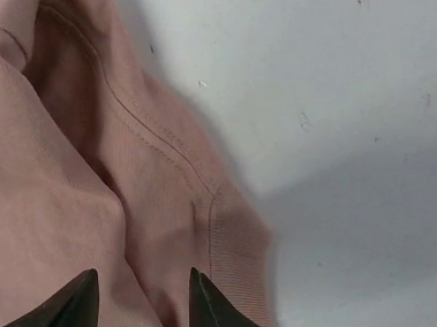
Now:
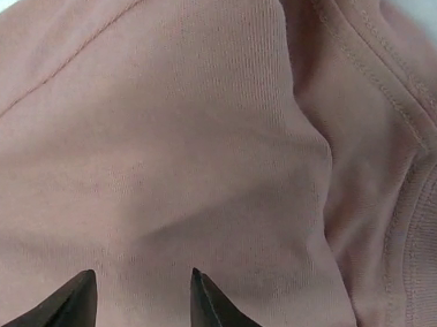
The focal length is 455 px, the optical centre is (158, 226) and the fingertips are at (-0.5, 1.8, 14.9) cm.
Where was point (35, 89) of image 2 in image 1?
out of view
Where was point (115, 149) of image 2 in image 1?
out of view
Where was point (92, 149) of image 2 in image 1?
out of view
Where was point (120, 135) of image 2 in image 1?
out of view
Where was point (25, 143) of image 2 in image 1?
out of view
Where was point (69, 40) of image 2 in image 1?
out of view
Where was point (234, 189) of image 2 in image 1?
[56, 241]
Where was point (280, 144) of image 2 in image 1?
[78, 199]
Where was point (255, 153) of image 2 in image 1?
[63, 208]
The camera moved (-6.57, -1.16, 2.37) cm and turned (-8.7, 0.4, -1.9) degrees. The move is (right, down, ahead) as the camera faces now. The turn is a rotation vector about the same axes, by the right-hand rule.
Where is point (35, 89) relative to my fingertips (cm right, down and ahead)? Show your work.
Same point in image 1: out of view, so can't triangulate
Depth by eye ≈ 15.3 cm
Right of the camera = (x − centre x) × depth / focal length = (35 − 158) × 15.3 / 455 = -4.1 cm
Down from the camera = (y − centre y) × depth / focal length = (89 − 226) × 15.3 / 455 = -4.6 cm
Offset = (right, down, depth) − fingertips = (-4.1, -4.6, 15.3) − (-0.5, 1.8, 14.9) = (-3.6, -6.4, 0.4) cm
Between the fingers? no
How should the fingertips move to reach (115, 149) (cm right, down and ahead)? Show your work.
Same point in image 1: out of view, so can't triangulate
Depth by eye ≈ 15.4 cm
Right of the camera = (x − centre x) × depth / focal length = (115 − 158) × 15.4 / 455 = -1.5 cm
Down from the camera = (y − centre y) × depth / focal length = (149 − 226) × 15.4 / 455 = -2.6 cm
Offset = (right, down, depth) − fingertips = (-1.5, -2.6, 15.4) − (-0.5, 1.8, 14.9) = (-1.0, -4.4, 0.5) cm
Between the fingers? no
